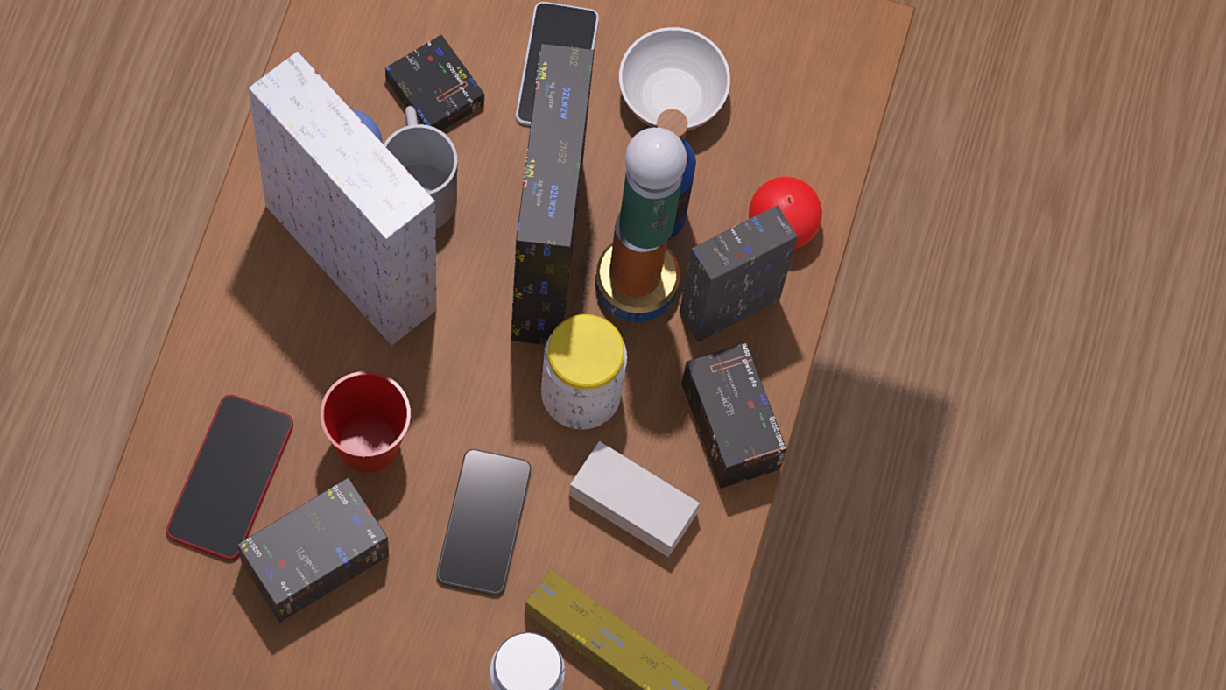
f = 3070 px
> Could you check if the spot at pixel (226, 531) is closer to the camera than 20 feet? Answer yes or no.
yes
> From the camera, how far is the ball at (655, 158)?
about 9.2 feet
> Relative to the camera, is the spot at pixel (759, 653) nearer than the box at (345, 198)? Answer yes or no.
no
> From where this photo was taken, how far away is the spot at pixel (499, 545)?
about 10.0 feet
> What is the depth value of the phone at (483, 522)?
about 10.0 feet
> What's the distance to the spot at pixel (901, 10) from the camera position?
about 10.7 feet
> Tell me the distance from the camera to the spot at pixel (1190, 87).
about 13.8 feet
